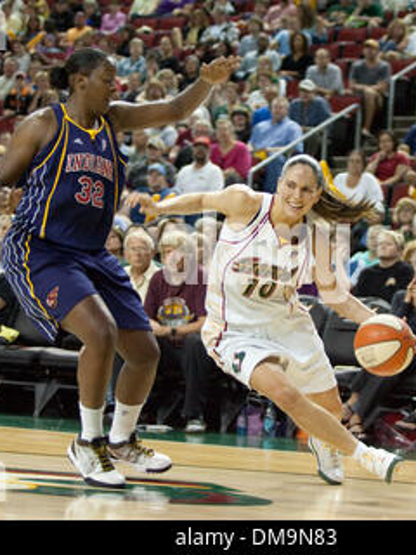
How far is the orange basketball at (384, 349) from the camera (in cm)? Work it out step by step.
Opposite edges: (353, 345), (415, 345)
True span ≈ 30.8 cm
Span in the image = 415 - 353 = 62 px
Focal length ≈ 1130 px
Depth = focal length × true span / span in the image = 1130 × 30.8 / 62 = 561.4 cm
